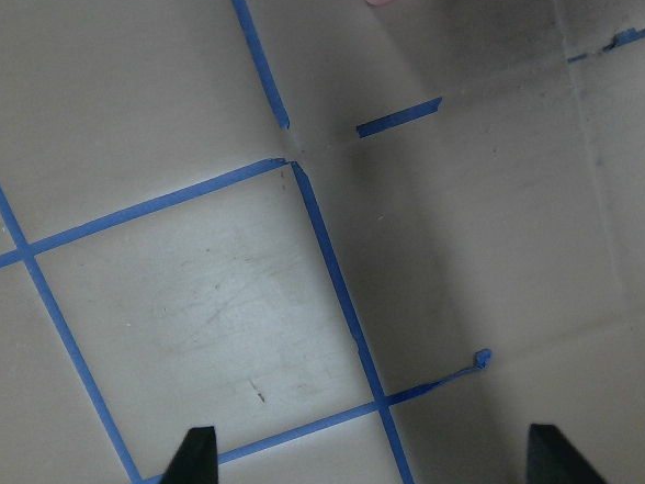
How much is the distance from the spot at (522, 175) to the spot at (507, 239) (millimetres)? Format: JSON
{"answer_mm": 57}

Check whether the distance from the camera to the spot at (194, 115) is below 200 mm. Format: JSON
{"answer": false}

Can you tell how far the spot at (522, 175) is from the camera (millimetres)? Format: JSON
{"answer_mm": 431}

The spot at (344, 250) and the spot at (72, 453): distance (millimetres)? Format: JSON
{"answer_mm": 313}

Can you see whether the spot at (7, 81) or the spot at (72, 453) is farther from the camera? Format: JSON
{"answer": "spot at (72, 453)"}

Depth estimate for the spot at (507, 239), please. Answer in millimetres. Format: JSON
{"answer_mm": 441}

Now find how far the spot at (7, 81) is from the spot at (194, 115). Answer in millimetres. Format: JSON
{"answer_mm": 147}

